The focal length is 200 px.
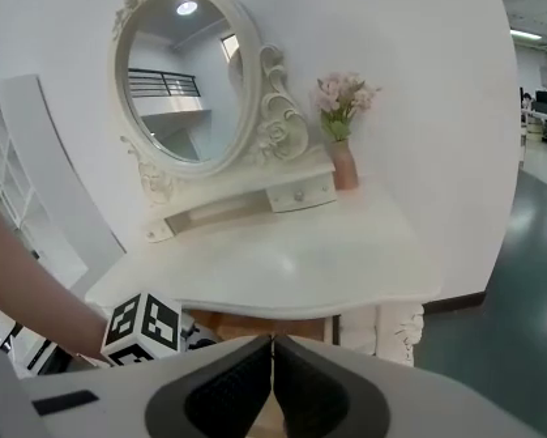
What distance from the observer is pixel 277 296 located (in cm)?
28.0

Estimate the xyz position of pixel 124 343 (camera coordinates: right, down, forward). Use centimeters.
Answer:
(-16.0, 12.7, 15.6)

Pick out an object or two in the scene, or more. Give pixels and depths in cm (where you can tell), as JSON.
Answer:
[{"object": "oval mirror", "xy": [184, 77]}, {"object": "dressing table", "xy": [286, 256], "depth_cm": 36.0}]

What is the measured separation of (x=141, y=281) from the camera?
1.559ft

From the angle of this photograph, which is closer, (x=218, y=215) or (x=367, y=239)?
(x=367, y=239)

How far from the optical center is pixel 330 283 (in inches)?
10.54

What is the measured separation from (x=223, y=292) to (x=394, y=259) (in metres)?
0.285

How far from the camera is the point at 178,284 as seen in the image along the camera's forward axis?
1.318ft

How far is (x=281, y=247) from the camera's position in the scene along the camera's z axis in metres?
0.392

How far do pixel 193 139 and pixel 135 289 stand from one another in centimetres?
50.2

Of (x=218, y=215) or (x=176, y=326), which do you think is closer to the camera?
(x=176, y=326)

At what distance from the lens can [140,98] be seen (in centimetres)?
58.4

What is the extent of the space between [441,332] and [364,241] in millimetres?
926

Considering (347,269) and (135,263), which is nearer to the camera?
(347,269)

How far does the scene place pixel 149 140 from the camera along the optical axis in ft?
2.087

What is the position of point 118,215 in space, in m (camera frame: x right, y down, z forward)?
(-0.824, -0.040, 0.902)

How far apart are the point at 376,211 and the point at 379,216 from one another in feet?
0.082

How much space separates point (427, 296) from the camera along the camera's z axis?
7.75 inches
